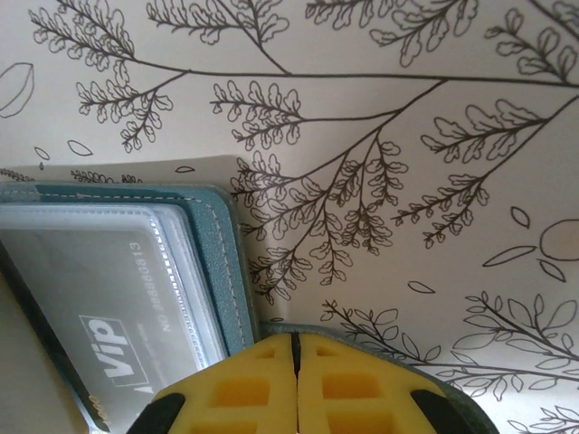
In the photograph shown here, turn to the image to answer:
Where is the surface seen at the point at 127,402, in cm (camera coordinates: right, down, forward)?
(-5.4, 6.1, 11.5)

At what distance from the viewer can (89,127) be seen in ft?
0.272

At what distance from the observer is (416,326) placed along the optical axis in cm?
8.1

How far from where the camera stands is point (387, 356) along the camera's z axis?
0.087 m

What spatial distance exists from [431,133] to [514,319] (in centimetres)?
4.4

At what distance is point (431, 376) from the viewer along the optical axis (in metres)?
0.086

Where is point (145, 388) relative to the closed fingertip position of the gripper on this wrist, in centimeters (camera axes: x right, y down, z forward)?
(-4.6, 1.7, 1.4)

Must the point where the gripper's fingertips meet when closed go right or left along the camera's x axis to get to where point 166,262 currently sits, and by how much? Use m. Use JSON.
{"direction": "left", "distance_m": 0.030}

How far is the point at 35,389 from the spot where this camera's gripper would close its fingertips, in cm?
8.6

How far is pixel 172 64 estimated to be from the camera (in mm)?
70

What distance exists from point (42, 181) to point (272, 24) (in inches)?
3.03

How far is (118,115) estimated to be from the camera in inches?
3.11

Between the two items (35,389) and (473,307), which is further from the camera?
(35,389)

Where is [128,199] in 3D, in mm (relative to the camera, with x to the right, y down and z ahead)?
(-38, -4, 81)

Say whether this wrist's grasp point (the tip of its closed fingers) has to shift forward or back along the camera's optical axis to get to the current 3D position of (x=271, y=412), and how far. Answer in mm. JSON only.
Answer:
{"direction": "back", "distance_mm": 35}

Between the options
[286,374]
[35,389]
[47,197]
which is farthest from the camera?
[35,389]

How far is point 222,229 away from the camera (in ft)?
0.247

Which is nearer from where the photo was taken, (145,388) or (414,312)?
(414,312)

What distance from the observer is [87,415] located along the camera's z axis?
125 millimetres

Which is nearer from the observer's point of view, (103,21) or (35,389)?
(103,21)

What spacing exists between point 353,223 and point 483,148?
28 mm

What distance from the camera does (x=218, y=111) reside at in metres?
0.072

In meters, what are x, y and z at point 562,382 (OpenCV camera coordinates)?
(0.059, 0.036, 0.076)

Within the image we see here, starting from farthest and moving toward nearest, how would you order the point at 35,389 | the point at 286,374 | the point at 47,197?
the point at 35,389 → the point at 47,197 → the point at 286,374

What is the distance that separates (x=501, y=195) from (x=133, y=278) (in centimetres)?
8.2
